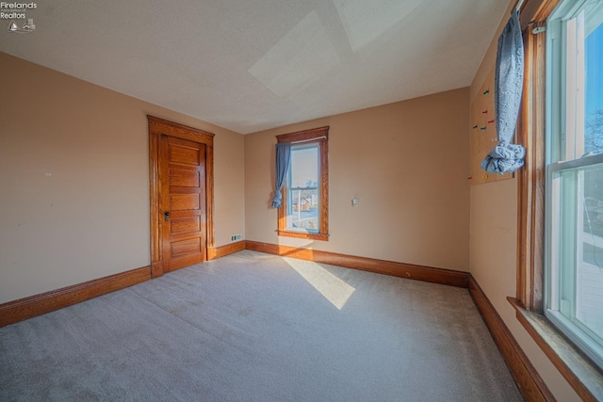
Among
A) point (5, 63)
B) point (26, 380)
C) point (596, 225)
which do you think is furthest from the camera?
point (5, 63)

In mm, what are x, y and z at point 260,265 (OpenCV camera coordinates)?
(-732, 1160, 3648)

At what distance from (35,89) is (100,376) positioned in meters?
2.91

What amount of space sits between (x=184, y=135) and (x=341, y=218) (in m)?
3.10

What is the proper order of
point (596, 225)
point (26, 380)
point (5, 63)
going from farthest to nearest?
point (5, 63) → point (26, 380) → point (596, 225)

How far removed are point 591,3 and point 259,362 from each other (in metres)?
2.84

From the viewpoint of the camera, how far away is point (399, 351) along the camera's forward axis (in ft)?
5.35

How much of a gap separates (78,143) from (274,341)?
10.5 ft

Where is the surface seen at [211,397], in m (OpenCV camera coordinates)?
(-0.56, 1.23, 1.27)

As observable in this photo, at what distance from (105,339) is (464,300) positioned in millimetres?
3666

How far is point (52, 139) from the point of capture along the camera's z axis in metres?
2.29

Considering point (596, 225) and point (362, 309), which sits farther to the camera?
point (362, 309)

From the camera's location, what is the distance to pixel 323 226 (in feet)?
12.3

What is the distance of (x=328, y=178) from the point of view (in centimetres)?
370

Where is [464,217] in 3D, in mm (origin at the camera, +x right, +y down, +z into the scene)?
(2187, 214, 2734)

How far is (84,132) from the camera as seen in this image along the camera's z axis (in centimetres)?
251

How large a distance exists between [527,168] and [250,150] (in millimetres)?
4356

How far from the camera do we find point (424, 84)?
2619mm

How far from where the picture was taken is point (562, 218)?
1.17 m

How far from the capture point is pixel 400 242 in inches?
122

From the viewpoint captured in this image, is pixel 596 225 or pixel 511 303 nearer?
pixel 596 225

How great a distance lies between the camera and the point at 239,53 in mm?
2027
